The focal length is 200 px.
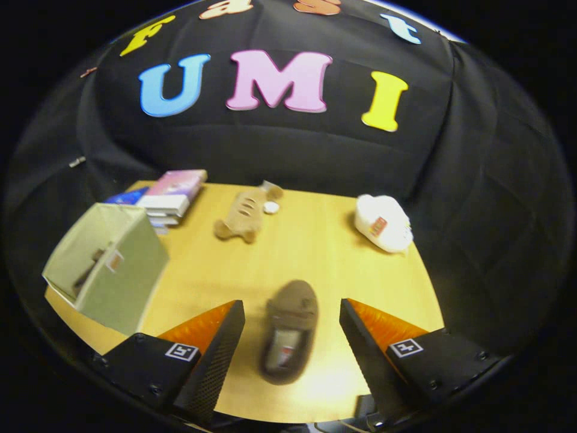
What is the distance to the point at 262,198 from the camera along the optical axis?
570mm

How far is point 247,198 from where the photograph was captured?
21.31 inches

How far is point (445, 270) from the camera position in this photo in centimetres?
58.4

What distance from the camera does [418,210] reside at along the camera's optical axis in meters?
0.794

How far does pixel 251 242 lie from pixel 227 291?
0.161m

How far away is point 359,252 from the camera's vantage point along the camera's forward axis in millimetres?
470

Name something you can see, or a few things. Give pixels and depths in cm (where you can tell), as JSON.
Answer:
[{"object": "white plush toy", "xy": [383, 222], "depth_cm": 40.8}, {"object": "wooden table", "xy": [317, 252], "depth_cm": 46.7}, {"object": "storage box", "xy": [104, 274]}]

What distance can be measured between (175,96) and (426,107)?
0.993 meters

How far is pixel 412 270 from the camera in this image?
415 mm

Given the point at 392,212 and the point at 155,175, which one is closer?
the point at 392,212

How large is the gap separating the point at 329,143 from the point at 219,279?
637 millimetres

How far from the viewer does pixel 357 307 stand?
0.390ft

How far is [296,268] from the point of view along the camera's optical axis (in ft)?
1.393

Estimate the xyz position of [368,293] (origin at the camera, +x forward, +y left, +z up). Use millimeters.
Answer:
(368, -172, -187)

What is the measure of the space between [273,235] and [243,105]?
535 mm

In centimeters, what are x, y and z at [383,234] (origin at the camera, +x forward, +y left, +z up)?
(42.6, -22.5, -4.6)

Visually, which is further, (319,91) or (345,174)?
(345,174)

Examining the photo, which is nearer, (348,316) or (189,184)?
(348,316)
